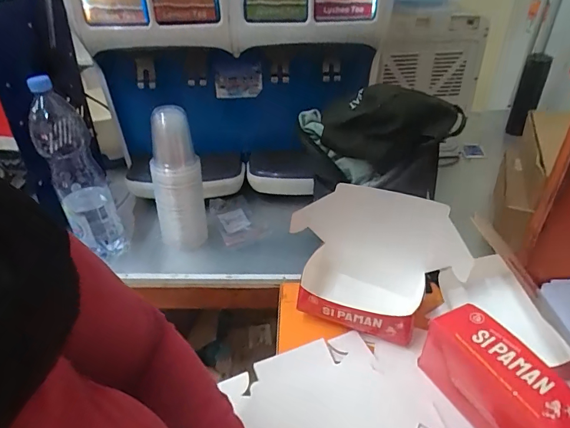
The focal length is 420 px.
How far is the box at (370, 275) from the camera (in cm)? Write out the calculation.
Opposite edges: (304, 266), (473, 266)
Real span ≈ 25.8 cm
Span in pixels = 473 - 304 = 169 px
Distance = focal length · real span / span in pixels = 420 · 25.8 / 169 = 64.1 cm
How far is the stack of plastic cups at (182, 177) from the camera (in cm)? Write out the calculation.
Opposite edges: (168, 105), (185, 249)
Real span ≈ 27.5 cm
Span in pixels = √((185 - 168)² + (249 - 105)²) = 145 px
Distance = focal length · real span / span in pixels = 420 · 27.5 / 145 = 79.7 cm
